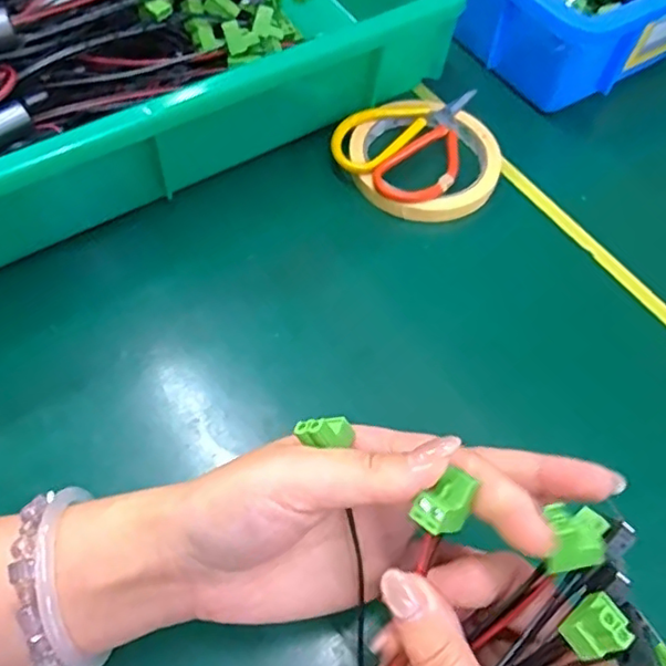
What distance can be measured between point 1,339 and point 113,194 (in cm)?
9.9

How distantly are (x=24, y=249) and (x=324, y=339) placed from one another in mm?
176

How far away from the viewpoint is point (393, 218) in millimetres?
401

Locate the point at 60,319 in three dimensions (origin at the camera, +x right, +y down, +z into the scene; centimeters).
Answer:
(-14.7, -0.7, 35.1)

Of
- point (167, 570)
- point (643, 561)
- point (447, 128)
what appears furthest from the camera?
point (447, 128)

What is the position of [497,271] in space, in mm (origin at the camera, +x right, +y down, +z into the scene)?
(98, -37, 388)

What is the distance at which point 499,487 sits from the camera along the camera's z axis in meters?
0.189

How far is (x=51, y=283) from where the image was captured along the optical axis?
14.18 inches

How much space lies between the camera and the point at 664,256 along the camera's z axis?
439 mm

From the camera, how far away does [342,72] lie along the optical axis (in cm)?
38.6

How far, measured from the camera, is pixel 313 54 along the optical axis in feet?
1.181

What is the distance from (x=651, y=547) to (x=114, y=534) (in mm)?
240

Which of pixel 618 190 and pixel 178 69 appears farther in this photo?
pixel 618 190

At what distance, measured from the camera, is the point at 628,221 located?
44.4 centimetres

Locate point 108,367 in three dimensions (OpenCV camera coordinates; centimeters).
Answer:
(-11.7, 1.8, 34.0)

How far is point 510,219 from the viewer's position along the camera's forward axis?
40.1 centimetres

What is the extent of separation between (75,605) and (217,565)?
54 millimetres

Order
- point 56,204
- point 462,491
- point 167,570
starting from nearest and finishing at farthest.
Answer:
point 462,491 < point 167,570 < point 56,204

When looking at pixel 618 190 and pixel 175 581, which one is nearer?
pixel 175 581

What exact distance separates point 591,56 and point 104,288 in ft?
1.100

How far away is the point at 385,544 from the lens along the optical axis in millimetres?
229

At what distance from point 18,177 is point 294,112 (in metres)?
0.165

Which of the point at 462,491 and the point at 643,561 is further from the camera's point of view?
the point at 643,561
